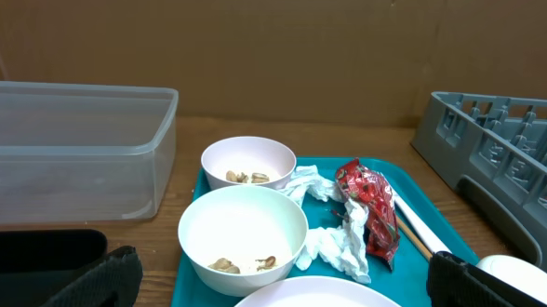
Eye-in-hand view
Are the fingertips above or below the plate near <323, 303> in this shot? above
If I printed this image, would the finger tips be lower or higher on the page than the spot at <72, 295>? higher
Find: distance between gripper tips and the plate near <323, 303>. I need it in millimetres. 185 millimetres
